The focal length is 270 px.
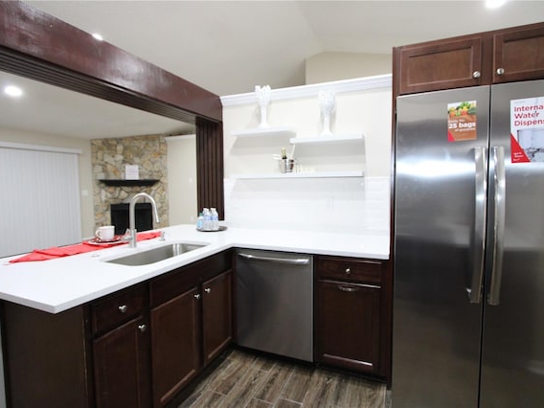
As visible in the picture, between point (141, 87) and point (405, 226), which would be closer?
point (405, 226)

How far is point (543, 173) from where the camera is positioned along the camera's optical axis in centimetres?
131

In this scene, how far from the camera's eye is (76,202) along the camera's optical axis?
6.51 m

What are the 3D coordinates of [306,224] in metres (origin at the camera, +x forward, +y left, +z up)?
(2.69, -0.35, -0.20)

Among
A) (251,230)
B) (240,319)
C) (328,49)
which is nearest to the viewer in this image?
(240,319)

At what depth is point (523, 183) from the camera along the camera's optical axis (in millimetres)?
1338

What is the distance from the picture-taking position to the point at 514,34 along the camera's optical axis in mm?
1401

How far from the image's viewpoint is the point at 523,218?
1.35m

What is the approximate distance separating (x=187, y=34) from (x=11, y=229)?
533 centimetres

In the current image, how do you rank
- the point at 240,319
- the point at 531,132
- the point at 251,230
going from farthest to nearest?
the point at 251,230 > the point at 240,319 > the point at 531,132

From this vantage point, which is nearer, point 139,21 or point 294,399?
point 294,399

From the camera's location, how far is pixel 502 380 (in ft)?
4.70

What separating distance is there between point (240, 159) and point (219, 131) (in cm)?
39

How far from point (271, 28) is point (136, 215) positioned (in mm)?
5387

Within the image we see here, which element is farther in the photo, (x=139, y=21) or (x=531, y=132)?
(x=139, y=21)

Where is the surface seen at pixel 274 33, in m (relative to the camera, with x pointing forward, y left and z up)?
(3.54, -0.04, 2.21)

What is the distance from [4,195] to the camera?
5386 millimetres

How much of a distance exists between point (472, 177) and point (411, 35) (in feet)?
8.98

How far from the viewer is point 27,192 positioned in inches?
224

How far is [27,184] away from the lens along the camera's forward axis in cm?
569

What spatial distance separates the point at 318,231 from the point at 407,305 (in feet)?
3.76

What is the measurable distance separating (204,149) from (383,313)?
237cm

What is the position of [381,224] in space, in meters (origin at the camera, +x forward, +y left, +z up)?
(2.40, -0.97, -0.18)
